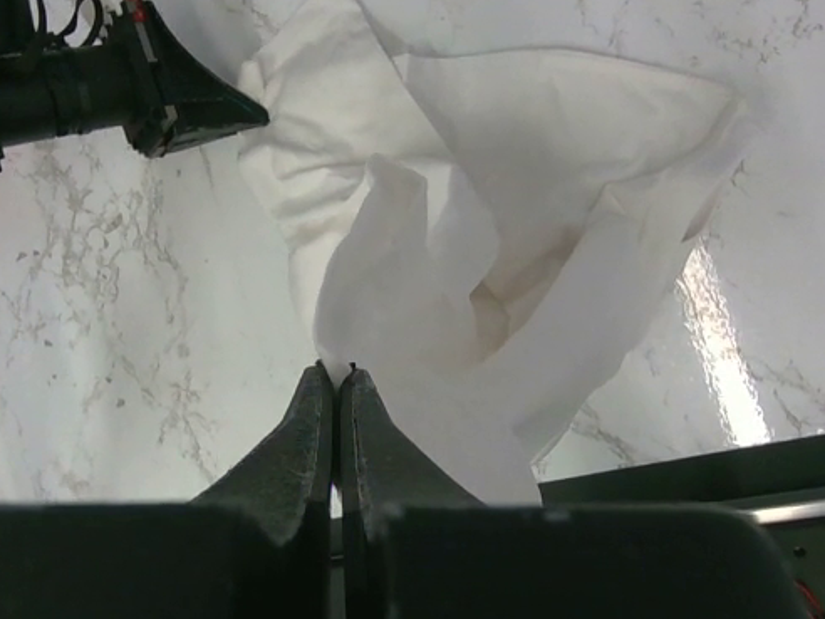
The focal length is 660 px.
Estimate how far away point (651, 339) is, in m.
0.428
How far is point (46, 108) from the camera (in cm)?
42.3
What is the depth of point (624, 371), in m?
0.436
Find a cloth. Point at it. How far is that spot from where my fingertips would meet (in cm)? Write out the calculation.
Where the fingertips would meet: at (338, 380), depth ≈ 14.9 cm
Cloth: at (497, 161), depth ≈ 45.6 cm
Ahead = object depth - fingertip depth = 45.6 - 14.9 = 30.7 cm
Right of the fingertips ≈ 10.6 cm
Down from the fingertips ≈ -10.9 cm
Distance = √(ahead² + right² + down²) = √(30.7² + 10.6² + (-10.9)²) = 34.3 cm
